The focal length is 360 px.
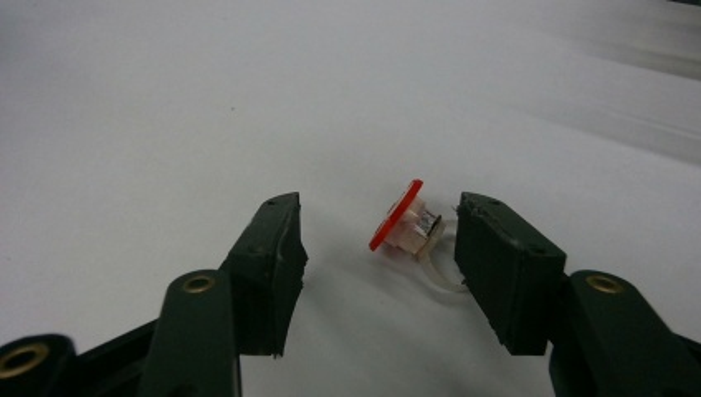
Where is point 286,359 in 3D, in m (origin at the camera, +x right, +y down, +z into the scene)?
(-0.018, 0.046, 0.102)

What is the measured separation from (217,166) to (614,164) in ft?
0.47

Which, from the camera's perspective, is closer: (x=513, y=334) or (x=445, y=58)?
(x=513, y=334)

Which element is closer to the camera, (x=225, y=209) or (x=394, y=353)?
(x=394, y=353)

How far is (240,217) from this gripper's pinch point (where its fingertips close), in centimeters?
5.1

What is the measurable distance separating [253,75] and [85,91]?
3.58 inches

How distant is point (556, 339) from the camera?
0.219ft

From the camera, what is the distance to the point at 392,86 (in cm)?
15.4

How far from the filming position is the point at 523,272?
0.220 ft

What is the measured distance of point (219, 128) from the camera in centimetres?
15.5

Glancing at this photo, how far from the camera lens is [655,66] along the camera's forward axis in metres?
0.14

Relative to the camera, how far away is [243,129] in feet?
0.50

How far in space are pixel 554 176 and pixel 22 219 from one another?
0.20 m

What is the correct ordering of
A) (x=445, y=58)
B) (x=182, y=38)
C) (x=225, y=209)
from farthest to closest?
(x=182, y=38) > (x=445, y=58) > (x=225, y=209)

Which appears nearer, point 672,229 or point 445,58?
point 672,229

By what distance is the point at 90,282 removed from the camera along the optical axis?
12.3 centimetres

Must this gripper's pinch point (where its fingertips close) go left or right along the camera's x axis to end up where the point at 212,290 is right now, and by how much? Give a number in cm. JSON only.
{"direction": "left", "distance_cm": 3.3}

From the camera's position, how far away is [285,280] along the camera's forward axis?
0.08 m

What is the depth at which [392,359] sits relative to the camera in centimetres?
9.8

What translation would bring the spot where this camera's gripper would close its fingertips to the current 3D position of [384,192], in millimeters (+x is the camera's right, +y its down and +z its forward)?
(3, -11, 14)

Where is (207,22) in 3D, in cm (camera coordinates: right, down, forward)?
(-8.0, -10.0, 20.1)

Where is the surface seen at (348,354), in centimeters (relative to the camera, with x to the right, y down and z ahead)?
(0.0, 4.4, 10.0)

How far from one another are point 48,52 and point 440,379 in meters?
0.26

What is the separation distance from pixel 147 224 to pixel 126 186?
0.079ft

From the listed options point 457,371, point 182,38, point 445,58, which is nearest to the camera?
point 457,371

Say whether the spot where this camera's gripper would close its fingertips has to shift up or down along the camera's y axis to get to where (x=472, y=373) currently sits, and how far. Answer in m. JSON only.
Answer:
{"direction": "down", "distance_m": 0.038}

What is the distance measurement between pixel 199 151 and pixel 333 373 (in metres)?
0.10
